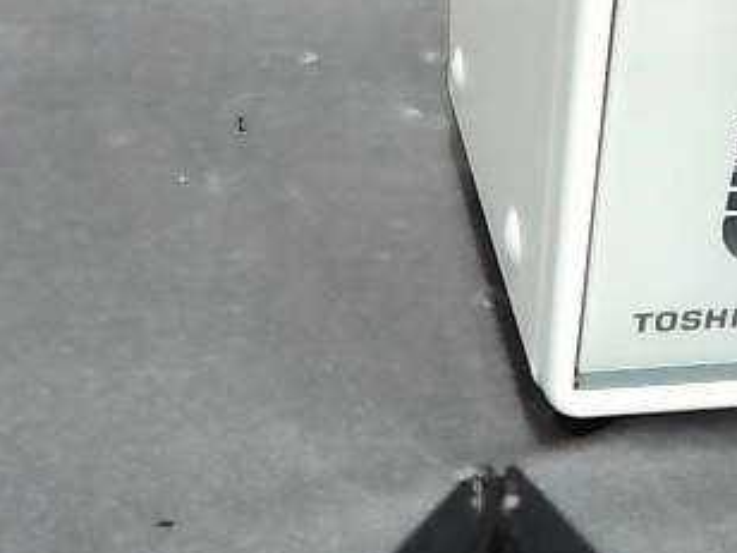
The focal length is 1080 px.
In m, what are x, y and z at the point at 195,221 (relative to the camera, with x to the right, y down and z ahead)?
(-0.064, -0.021, 0.416)

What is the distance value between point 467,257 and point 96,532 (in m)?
0.17

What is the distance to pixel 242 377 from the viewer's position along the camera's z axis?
336mm

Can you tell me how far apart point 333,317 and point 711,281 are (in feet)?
0.46

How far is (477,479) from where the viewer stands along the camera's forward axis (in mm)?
126

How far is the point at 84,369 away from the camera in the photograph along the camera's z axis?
1.121 ft

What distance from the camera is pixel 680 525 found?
10.95 inches

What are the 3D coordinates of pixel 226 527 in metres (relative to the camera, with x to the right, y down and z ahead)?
(-0.036, 0.064, 0.284)

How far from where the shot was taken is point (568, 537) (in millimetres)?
105

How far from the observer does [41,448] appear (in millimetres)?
312

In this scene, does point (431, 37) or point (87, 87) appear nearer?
point (87, 87)

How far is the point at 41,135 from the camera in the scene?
0.48 meters

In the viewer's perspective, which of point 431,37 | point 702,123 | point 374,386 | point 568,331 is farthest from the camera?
point 431,37

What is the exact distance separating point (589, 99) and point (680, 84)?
0.066 ft

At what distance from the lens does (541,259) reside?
266 mm

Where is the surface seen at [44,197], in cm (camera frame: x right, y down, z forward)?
(-12.3, -3.0, 43.4)

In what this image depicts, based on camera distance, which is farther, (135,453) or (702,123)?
(135,453)

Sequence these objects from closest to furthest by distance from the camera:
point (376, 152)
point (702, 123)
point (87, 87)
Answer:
point (702, 123) < point (376, 152) < point (87, 87)

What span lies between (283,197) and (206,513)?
171 mm

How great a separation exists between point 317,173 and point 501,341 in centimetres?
13.4

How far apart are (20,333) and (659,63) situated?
22.4cm

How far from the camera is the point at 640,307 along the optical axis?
0.27 metres

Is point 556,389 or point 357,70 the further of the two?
point 357,70
